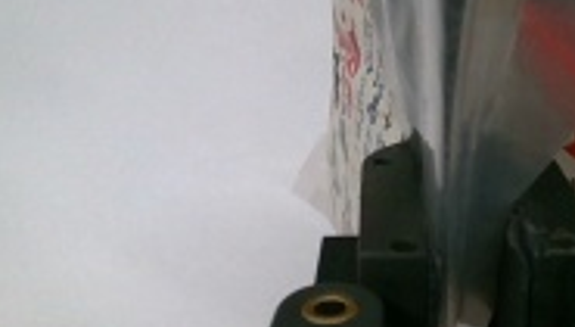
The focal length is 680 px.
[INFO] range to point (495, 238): 0.088 m.
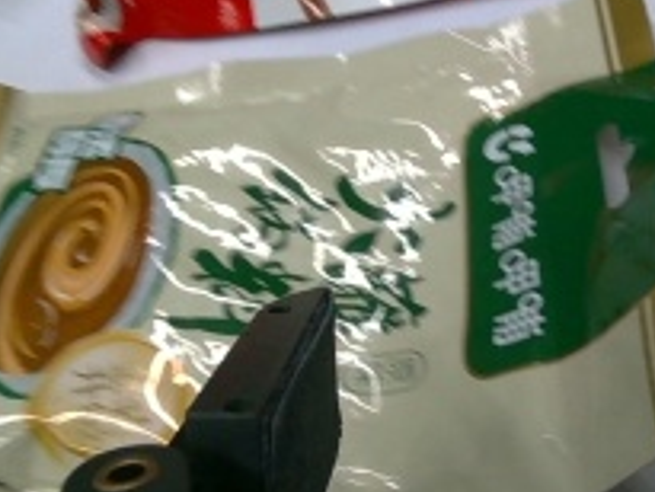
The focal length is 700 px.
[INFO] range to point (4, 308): 0.157 m.
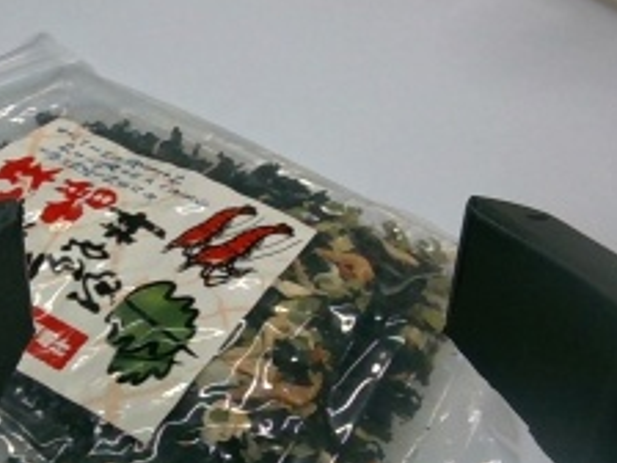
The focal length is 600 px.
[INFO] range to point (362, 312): 0.193 m.
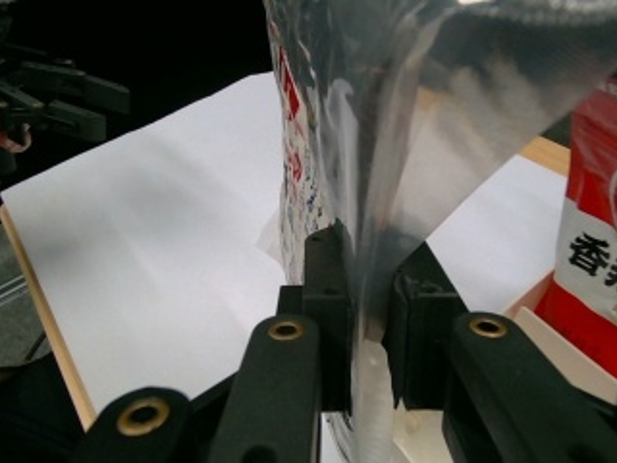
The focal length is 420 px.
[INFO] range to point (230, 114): 0.617 m.
